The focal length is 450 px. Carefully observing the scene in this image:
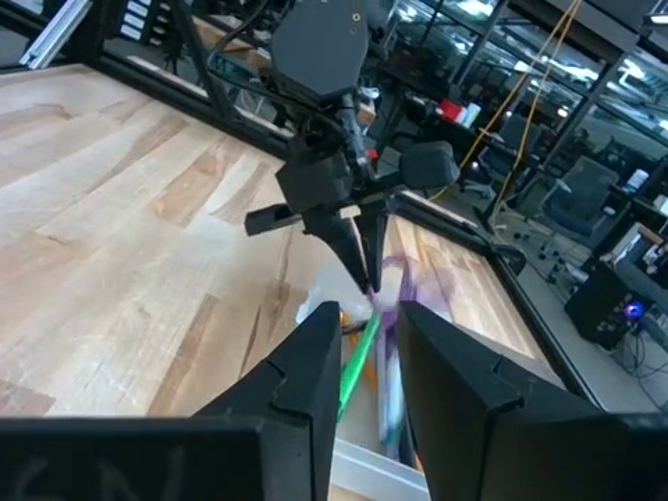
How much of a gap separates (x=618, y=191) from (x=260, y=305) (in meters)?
3.901

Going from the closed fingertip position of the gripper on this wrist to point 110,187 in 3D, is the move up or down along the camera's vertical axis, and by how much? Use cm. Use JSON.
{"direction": "up", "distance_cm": 7.8}

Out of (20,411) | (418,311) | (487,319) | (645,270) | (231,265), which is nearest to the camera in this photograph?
(418,311)

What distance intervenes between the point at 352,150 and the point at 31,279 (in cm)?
22.8

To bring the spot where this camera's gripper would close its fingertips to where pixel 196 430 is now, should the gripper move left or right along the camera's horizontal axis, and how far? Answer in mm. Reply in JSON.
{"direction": "left", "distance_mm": 22}

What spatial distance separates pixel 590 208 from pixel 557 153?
0.590 m

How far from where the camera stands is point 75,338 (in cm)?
26.5

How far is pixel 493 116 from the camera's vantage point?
3.763 m

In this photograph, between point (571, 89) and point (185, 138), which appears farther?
point (571, 89)

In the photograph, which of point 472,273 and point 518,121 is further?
point 518,121

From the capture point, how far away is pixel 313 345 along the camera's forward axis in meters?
0.080

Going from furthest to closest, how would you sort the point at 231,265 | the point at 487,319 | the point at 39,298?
the point at 487,319, the point at 231,265, the point at 39,298

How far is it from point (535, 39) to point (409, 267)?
381.0cm

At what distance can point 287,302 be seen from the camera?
1.323ft

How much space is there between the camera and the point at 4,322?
0.253 meters

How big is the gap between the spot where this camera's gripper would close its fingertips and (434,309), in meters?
0.444

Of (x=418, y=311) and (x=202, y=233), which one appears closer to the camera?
(x=418, y=311)

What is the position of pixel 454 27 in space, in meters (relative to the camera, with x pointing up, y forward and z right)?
(1.799, 3.609, 0.970)

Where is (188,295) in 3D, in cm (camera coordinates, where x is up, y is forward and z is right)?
(-3.5, 34.9, -11.2)

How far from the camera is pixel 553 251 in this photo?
3.696m

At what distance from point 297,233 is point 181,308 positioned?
0.223 meters

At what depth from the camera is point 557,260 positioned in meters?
3.626

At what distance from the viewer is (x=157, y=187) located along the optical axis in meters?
0.470

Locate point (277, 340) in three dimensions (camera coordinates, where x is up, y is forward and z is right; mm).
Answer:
(-69, 349, -43)

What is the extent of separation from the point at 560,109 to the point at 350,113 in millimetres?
4091

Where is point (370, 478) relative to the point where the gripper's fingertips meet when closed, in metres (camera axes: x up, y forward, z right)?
(-0.109, 0.143, 0.010)

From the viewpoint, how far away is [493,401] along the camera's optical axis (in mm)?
60
